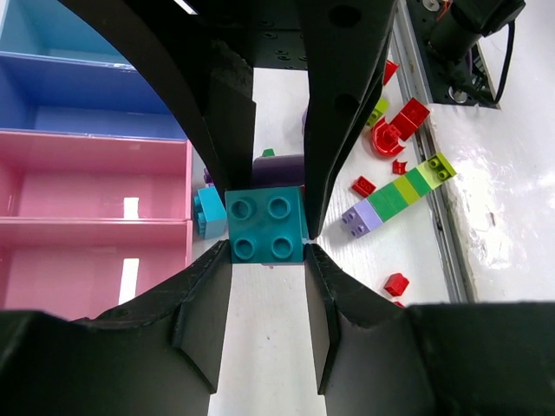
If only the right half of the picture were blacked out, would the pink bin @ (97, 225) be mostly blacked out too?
No

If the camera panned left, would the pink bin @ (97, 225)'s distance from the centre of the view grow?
No

